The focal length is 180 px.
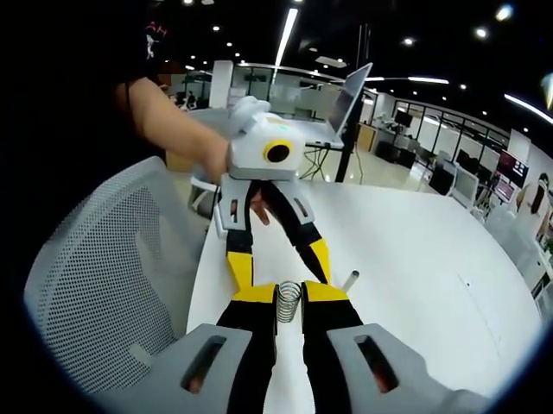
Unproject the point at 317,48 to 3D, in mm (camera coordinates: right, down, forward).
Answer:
(898, -4229, 3608)

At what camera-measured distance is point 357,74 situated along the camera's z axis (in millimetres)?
417

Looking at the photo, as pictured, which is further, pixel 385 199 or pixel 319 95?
pixel 319 95

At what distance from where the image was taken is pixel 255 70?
4.653 m

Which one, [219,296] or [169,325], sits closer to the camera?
[169,325]

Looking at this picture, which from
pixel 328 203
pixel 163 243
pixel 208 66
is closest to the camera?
pixel 163 243

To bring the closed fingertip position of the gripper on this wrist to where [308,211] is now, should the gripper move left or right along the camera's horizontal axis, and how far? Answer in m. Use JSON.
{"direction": "right", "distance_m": 0.022}

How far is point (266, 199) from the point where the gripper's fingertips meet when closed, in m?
0.118

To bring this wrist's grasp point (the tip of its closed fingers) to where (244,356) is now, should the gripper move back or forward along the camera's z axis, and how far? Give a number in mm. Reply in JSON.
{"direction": "back", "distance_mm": 83}

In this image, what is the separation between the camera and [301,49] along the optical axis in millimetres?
3832

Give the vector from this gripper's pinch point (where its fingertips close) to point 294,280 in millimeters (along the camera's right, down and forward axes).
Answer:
(11, 58, 140)

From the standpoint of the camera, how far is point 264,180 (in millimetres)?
211

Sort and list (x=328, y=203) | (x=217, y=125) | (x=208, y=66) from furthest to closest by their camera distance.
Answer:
(x=208, y=66), (x=217, y=125), (x=328, y=203)

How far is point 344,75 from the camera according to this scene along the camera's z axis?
4.710 meters

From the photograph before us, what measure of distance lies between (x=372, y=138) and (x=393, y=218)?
4.993 metres

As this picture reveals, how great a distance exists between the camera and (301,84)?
4.863 meters

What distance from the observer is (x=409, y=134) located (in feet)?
15.100

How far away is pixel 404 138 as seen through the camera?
436.3 centimetres

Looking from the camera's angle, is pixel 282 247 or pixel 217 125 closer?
pixel 282 247

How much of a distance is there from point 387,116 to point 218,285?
21.293 feet

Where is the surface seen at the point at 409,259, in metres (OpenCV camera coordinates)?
(0.280, 0.125, 0.326)

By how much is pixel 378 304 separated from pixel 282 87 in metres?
5.853

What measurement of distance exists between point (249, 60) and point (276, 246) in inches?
249.26

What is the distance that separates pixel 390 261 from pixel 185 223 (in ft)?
1.298

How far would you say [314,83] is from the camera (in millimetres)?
4816

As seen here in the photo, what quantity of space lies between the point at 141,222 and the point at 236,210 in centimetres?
13.9

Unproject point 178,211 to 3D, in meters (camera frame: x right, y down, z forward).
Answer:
(-0.174, 0.014, 0.264)
